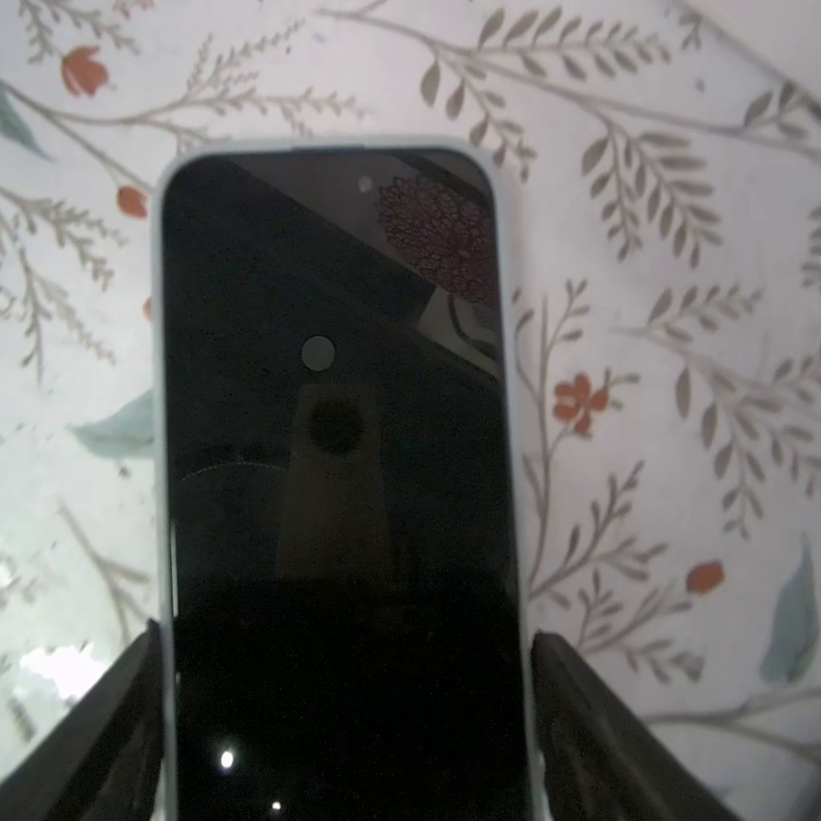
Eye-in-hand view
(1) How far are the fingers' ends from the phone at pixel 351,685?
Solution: 0.2in
